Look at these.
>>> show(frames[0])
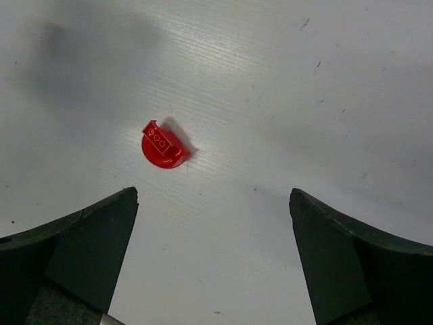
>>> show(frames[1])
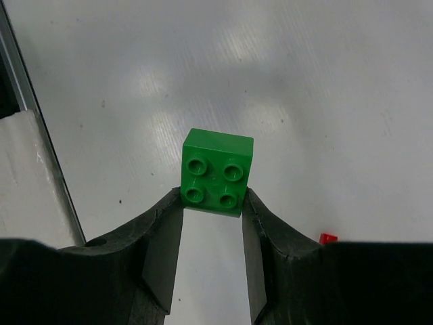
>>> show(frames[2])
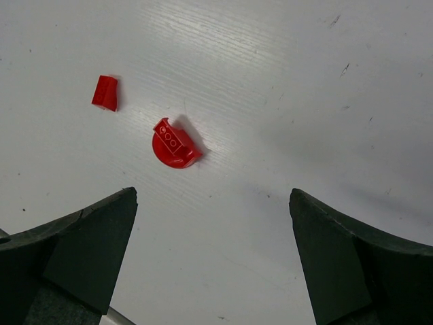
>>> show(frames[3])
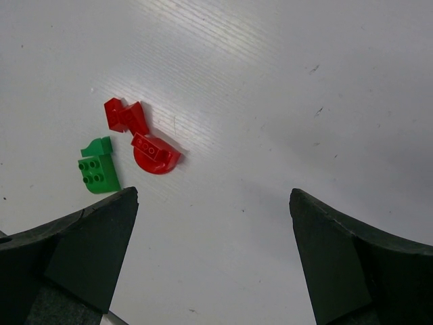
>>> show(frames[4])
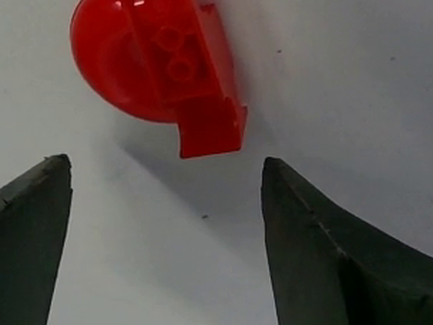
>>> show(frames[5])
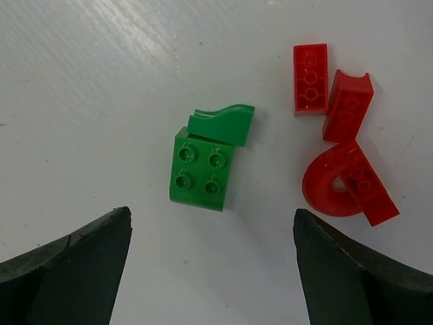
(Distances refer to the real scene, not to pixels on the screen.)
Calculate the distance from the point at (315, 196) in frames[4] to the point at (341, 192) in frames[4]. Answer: 5.3 cm
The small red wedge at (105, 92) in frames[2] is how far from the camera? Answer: 26.9 cm
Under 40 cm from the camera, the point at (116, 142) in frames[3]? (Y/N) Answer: Y
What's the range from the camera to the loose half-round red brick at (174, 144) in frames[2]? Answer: 24.9 cm
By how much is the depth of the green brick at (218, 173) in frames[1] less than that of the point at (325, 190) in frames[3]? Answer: 12.5 cm
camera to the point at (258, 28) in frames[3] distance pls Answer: 23.2 cm
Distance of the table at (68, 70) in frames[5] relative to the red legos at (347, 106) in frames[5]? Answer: 15.1 cm
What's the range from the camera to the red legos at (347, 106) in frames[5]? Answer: 16.4 cm
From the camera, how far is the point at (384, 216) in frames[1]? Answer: 29.1 cm
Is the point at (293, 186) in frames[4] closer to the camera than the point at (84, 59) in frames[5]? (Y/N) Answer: Y
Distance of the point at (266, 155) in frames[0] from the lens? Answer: 25.0 cm
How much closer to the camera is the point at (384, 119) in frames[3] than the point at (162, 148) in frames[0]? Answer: 4.2 cm
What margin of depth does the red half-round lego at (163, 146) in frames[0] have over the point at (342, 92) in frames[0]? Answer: 3.8 cm
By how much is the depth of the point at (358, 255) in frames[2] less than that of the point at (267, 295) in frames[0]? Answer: 20.7 cm
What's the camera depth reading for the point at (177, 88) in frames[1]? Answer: 32.4 cm
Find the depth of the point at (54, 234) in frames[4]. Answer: 13.4 cm
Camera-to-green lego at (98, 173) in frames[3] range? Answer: 29.9 cm
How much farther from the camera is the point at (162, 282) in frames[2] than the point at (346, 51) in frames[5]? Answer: 14.9 cm
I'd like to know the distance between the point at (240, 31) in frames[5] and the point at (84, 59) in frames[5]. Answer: 8.7 cm
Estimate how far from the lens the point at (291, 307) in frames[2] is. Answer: 26.2 cm
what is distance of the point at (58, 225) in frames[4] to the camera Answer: 13.8 cm
